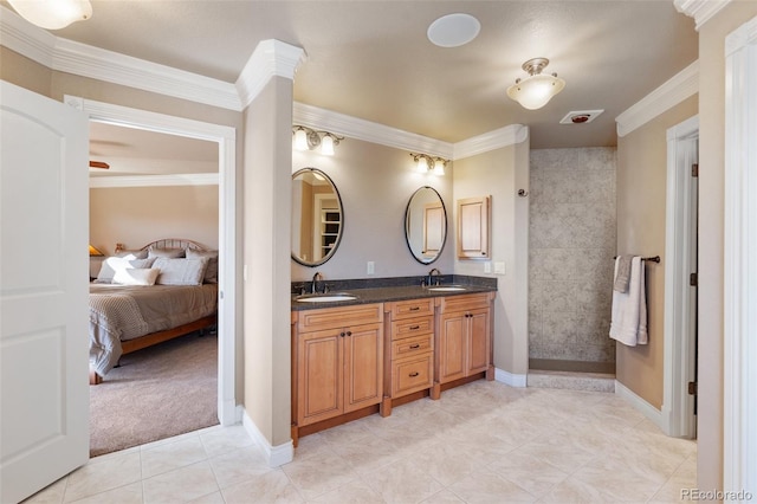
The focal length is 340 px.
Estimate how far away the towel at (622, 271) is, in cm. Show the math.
Edge pixels: (625, 255), (619, 292)
Actual size ~ 31.4 cm
Apparent size = sqrt((625 - 619)**2 + (292 - 255)**2) = 37 px
Depth = focal length * actual size / apparent size = 340 * 31.4 / 37 = 288.5 cm
